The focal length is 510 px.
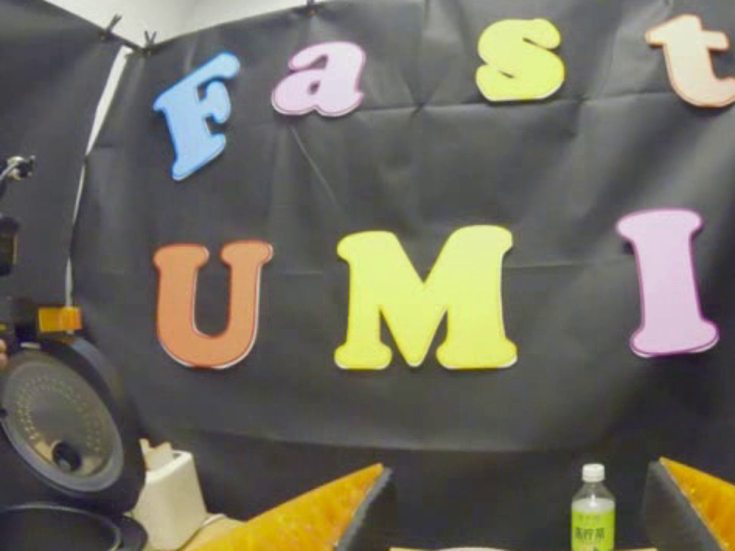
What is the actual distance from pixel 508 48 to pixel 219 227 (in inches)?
31.80

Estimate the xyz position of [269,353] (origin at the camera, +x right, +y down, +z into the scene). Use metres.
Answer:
(-0.211, 0.180, 1.032)

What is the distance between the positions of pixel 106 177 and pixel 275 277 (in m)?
0.642

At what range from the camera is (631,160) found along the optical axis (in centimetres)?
88.5

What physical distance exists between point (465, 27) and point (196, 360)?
1.062 metres

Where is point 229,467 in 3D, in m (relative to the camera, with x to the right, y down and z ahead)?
(-0.325, 0.462, 0.997)

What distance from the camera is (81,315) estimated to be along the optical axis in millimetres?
1145

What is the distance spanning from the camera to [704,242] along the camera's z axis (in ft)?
2.610

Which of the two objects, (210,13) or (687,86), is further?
(210,13)

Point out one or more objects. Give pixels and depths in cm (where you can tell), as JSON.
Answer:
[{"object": "pot", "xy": [47, 539]}, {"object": "green bottle", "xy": [592, 523], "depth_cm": 56.5}]

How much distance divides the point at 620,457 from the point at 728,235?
21.11 inches

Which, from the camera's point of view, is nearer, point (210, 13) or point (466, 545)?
point (466, 545)

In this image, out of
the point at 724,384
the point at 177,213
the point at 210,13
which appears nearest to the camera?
the point at 724,384

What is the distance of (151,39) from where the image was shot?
52.69 inches

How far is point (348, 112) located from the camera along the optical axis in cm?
109.4

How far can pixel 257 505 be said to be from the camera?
38.03 inches

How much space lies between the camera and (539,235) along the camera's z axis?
93.9 centimetres

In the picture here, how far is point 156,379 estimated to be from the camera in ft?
3.547
